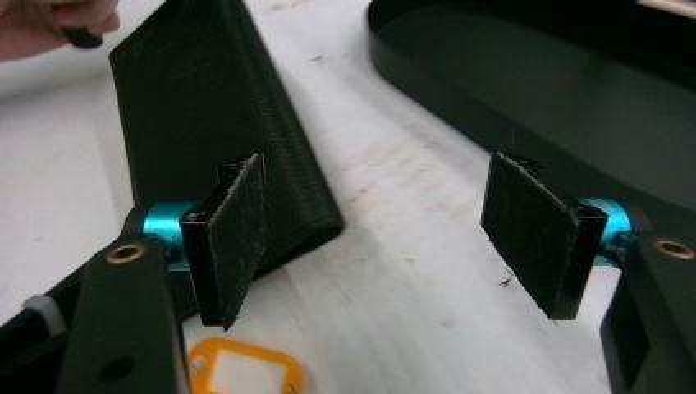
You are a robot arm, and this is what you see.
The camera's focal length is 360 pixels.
please estimate depth for the orange tag at [240, 371]
Answer in millimetres. -> 135 mm
Need to know the nearer one: the point at [380, 192] or the point at [158, 215]. -> the point at [158, 215]
Now determine: the point at [184, 255] or the point at [304, 335], which is farther from the camera? -> the point at [304, 335]
What depth would a depth sensor at the camera report for the point at [508, 232]? Answer in millimetres. -> 96 mm
Is the gap between the camera and the point at [169, 253] smaller than 100 mm? (yes/no) -> yes
What distance separates the point at [540, 240] from the camera? Answer in millimetres. -> 81 mm
